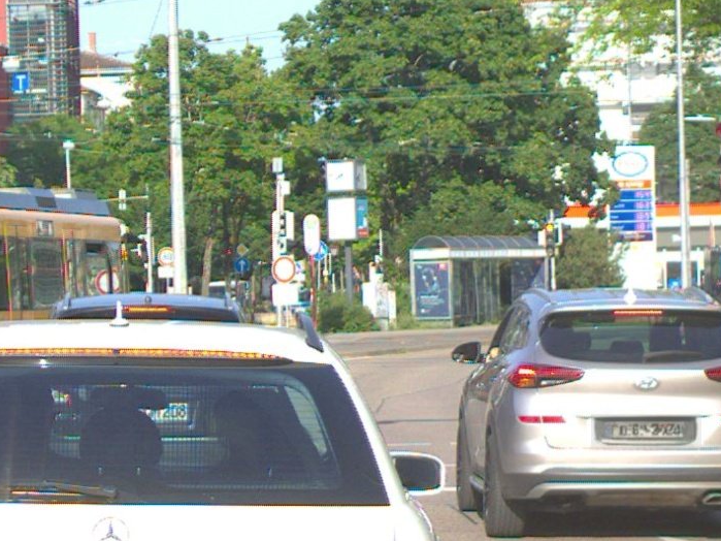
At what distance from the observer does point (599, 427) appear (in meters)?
22.4

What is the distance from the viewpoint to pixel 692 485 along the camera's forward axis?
22.5 meters

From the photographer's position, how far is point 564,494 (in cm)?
2260

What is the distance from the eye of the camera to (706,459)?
885 inches

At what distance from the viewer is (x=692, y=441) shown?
2229cm
